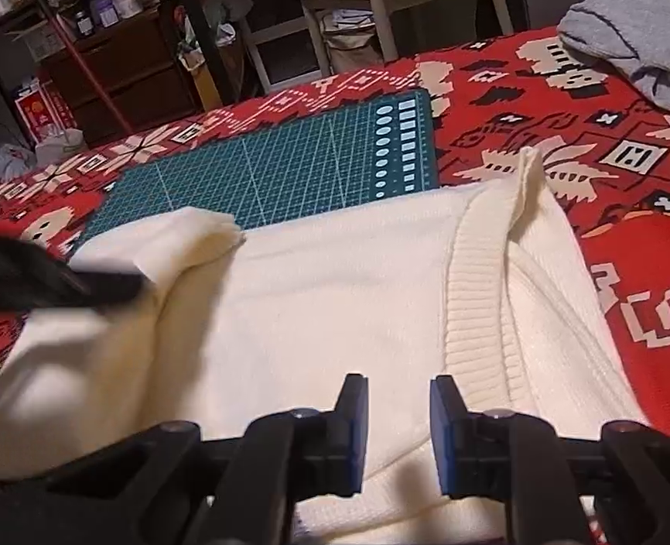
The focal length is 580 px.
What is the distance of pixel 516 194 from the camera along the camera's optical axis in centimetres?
27.4

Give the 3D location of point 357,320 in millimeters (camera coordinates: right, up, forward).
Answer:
(10, -21, 252)

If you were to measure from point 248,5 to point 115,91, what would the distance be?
53.5 centimetres

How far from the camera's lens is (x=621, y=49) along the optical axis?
36.4cm

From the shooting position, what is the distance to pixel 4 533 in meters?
0.052

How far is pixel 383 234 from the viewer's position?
0.292 m

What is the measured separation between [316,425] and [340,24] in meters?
1.812

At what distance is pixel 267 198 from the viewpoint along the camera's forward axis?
1.313 ft

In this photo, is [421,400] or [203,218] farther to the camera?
[203,218]

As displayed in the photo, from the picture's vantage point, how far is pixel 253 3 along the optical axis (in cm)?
177.3

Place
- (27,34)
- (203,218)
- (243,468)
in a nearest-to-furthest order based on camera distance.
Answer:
(243,468), (203,218), (27,34)

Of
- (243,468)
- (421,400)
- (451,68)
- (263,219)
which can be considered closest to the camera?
(243,468)

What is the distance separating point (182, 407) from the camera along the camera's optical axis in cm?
24.9

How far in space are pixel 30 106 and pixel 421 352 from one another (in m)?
2.200

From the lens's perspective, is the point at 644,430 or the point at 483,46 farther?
the point at 483,46

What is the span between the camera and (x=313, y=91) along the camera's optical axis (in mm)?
542

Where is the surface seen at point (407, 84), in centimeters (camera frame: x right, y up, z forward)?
(6.2, 16.6, 48.8)

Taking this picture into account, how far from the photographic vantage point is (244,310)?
283mm

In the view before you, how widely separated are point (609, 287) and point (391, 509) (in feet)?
0.456

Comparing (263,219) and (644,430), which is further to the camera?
(263,219)

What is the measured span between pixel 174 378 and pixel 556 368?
0.561ft

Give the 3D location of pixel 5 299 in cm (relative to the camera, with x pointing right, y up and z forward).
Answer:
(-10.1, -0.9, 15.5)

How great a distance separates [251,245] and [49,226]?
0.286m
